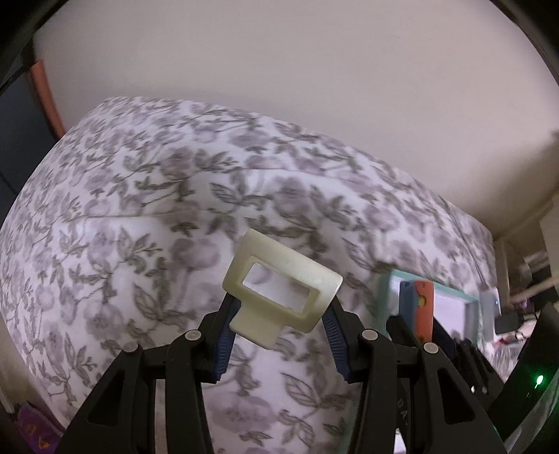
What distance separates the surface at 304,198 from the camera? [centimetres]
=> approximately 31.9 centimetres
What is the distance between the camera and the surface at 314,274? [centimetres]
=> approximately 9.5 centimetres
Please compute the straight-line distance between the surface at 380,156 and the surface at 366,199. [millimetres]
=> approximately 144 millimetres
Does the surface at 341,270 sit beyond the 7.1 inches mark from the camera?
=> yes
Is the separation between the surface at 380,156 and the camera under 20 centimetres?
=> no
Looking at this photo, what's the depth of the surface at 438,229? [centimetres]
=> approximately 34.1 centimetres
